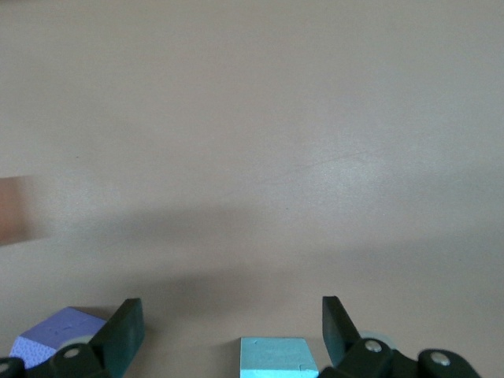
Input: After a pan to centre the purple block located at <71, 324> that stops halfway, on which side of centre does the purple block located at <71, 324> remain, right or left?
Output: Left
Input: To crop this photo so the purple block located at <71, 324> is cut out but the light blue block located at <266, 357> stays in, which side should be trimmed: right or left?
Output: Left
